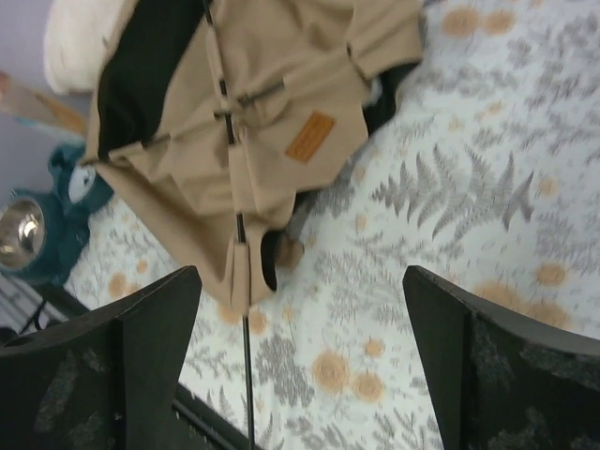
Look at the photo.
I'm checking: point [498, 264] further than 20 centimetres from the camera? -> Yes
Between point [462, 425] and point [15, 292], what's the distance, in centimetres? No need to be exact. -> 81 centimetres
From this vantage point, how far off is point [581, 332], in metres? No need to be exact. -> 0.30 metres
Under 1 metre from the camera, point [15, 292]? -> Yes
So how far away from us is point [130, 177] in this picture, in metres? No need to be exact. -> 0.52 metres
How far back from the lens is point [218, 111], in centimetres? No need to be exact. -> 41 centimetres
